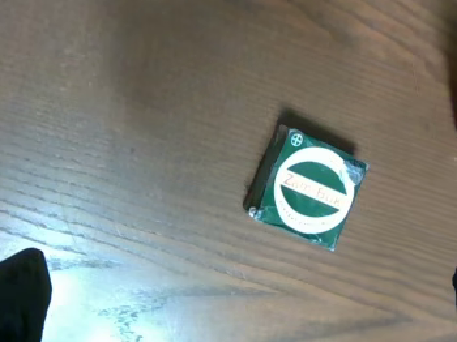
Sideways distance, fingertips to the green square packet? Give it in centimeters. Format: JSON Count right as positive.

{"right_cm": 4.0}

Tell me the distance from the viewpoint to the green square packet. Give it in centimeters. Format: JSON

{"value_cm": 27.0}

